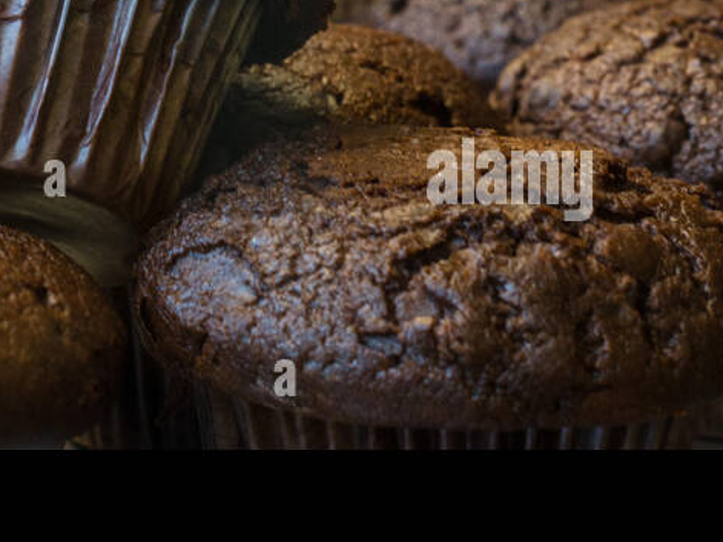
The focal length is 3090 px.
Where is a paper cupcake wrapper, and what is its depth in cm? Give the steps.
Location: (335, 433)
Endpoints: (198, 421), (686, 441)
Size in pixels = √((686 − 198)² + (441 − 421)²) = 488 px
Actual size ≈ 6.9 cm
Distance = focal length × actual size / size in pixels = 3090 × 6.9 / 488 = 43.7 cm
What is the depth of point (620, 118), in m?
0.50
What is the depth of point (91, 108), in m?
0.45
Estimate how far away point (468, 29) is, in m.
0.56
